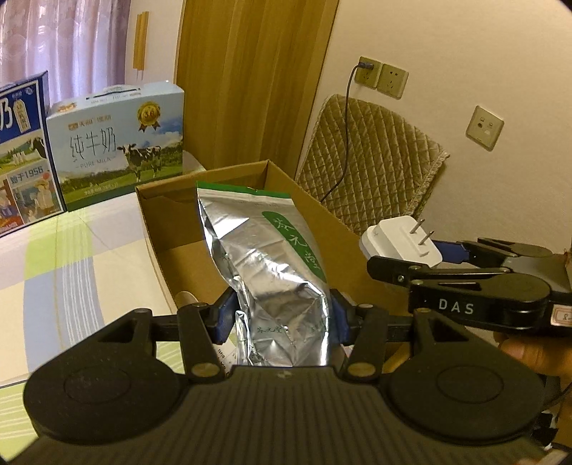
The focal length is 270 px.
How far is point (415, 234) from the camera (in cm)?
20.8
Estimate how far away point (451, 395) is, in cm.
4.3
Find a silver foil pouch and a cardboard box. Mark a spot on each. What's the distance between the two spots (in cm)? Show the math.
Silver foil pouch: pixel (263, 247), depth ≈ 14.0 cm
Cardboard box: pixel (116, 139), depth ≈ 40.2 cm
Difference across the image ≈ 34.5 cm
Depth difference = 40.2 − 14.0 = 26.2 cm
Straight-line distance = √(difference across the image² + depth difference²) = √(34.5² + 26.2²) = 43.3 cm
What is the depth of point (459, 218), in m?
0.630
